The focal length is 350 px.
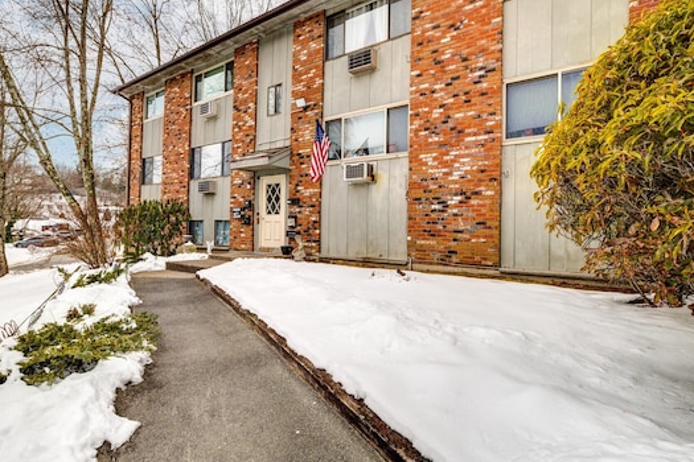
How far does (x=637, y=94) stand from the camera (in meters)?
2.37

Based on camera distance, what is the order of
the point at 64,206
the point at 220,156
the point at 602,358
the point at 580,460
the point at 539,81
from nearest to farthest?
the point at 580,460 < the point at 602,358 < the point at 539,81 < the point at 64,206 < the point at 220,156

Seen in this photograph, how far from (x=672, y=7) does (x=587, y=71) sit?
71 cm

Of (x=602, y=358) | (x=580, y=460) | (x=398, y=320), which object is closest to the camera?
(x=580, y=460)

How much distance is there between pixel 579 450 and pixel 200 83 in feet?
46.8

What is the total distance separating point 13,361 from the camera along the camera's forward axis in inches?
112

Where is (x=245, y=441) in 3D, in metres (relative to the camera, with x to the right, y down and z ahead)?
(-0.67, 1.36, 2.25)

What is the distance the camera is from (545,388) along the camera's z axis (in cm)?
227

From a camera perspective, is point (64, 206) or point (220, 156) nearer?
point (64, 206)

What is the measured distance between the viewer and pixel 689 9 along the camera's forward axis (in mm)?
2362

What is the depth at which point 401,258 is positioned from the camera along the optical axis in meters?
7.77

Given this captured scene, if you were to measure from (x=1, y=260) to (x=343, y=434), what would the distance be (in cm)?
1628

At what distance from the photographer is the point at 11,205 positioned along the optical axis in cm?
1687

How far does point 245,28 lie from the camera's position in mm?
10006

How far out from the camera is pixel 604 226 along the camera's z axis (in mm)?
2805

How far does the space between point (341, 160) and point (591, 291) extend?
5.72 m

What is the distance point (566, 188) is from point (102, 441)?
430 centimetres

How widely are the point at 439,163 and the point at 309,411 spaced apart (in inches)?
231

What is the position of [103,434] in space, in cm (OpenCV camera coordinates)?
(-160, 134, 222)

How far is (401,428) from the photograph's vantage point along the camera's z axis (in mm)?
2065

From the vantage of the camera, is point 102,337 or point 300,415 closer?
point 300,415

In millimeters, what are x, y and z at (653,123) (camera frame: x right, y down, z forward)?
(1677, -596, 2025)
